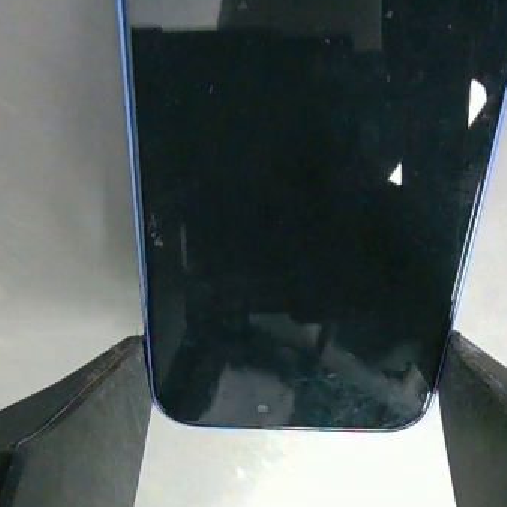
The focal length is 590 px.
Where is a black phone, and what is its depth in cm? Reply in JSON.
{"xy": [318, 60], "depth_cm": 10.6}
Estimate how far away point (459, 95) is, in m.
0.110
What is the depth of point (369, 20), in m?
0.103
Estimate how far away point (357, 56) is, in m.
0.106
